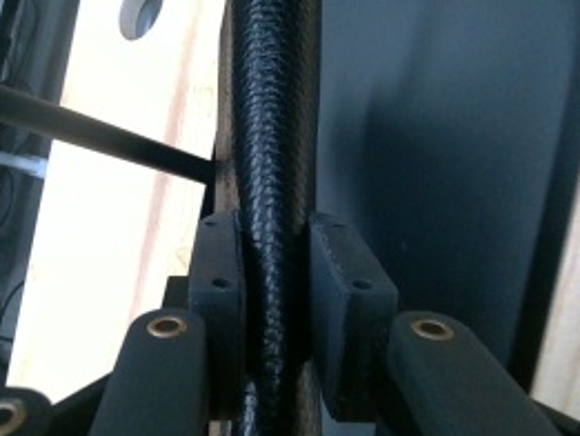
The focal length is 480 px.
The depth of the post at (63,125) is 162 millimeters.
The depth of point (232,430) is 87 millimeters.
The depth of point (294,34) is 102 millimeters.
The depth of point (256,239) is 98 millimeters.
